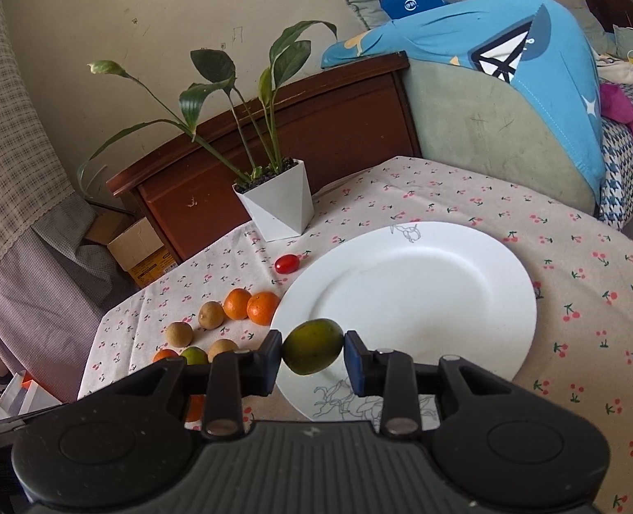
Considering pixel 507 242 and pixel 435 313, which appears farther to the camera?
pixel 507 242

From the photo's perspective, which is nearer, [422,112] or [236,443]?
[236,443]

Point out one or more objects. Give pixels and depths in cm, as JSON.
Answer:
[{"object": "dark green fruit", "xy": [312, 346], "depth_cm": 12.8}, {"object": "white plate", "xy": [418, 302], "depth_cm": 22.4}]

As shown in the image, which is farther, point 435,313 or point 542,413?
point 435,313

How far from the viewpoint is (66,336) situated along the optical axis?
432 mm

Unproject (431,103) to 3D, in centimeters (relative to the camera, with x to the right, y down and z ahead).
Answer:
(18.4, -24.5, 41.8)

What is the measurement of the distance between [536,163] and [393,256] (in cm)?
22.9

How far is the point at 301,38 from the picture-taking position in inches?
26.70

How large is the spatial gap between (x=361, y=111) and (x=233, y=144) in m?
0.20

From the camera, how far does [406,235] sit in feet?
0.92

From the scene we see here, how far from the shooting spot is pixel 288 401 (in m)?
0.20

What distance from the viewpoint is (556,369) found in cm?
13.7

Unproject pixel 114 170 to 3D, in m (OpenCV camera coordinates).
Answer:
(-0.558, -0.244, 0.690)

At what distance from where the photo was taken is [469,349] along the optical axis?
0.564 feet

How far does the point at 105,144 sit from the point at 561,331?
464mm

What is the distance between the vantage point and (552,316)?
165mm

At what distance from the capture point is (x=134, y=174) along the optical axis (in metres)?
0.35

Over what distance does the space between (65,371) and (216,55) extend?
0.65 meters
